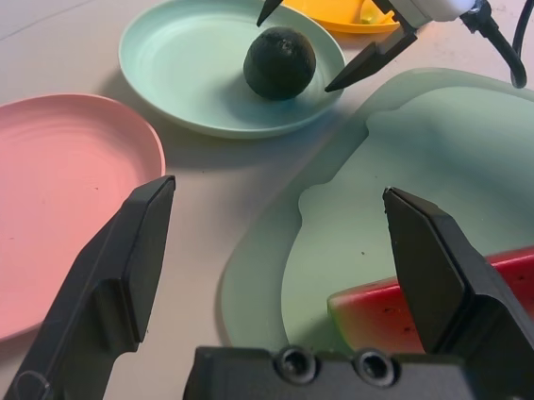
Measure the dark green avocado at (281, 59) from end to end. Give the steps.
Physical span: about 5.7 cm
Endpoints: (264, 96), (296, 31)
Span in pixels = sqrt((296 - 264)^2 + (96 - 31)^2) = 72 px
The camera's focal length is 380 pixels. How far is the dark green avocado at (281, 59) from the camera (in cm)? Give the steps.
Depth = focal length * physical span / span in pixels = 380 * 5.7 / 72 = 30.1 cm
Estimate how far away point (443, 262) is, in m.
0.09
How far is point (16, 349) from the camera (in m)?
0.20
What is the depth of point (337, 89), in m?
0.30
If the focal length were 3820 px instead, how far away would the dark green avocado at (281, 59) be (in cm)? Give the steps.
Depth = focal length * physical span / span in pixels = 3820 * 5.7 / 72 = 302.4 cm
